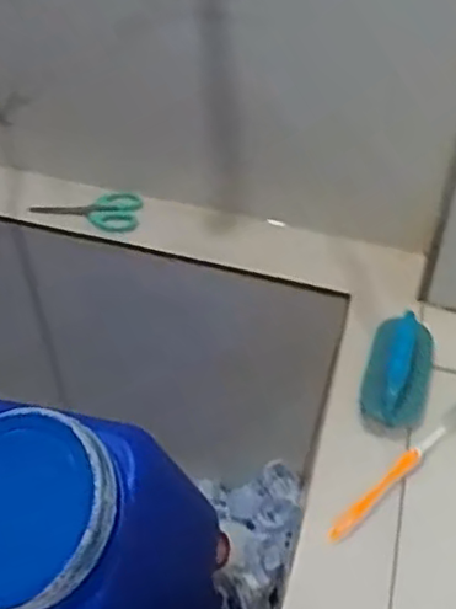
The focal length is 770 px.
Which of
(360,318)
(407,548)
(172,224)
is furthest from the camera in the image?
(172,224)

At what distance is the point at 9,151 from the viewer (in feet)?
2.946

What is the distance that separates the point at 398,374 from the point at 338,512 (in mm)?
123

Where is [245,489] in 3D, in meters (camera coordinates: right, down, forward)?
(0.022, 0.228, 0.995)

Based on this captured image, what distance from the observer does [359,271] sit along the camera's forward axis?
77.3 centimetres

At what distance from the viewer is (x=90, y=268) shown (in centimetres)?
86.1

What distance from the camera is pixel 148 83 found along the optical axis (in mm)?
840

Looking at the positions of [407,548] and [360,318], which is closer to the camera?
[407,548]

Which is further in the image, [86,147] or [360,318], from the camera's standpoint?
[86,147]

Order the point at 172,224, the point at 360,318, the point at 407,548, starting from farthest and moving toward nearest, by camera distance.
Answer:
the point at 172,224
the point at 360,318
the point at 407,548

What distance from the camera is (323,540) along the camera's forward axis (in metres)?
0.588

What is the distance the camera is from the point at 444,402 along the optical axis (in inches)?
26.05

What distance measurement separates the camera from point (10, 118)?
2.794 feet

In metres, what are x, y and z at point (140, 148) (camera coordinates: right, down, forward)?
(-0.108, -0.192, 0.934)

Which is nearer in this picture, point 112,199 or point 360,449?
point 360,449

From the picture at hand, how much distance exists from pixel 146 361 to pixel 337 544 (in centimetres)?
41.0

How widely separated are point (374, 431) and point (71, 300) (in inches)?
16.14

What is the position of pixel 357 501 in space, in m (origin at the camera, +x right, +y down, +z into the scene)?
(0.099, 0.148, 0.603)

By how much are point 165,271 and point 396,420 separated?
0.990 feet

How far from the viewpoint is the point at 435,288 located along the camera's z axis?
739 mm

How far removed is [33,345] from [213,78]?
398 millimetres

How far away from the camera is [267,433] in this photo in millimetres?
934

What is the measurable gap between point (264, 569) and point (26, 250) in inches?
17.75
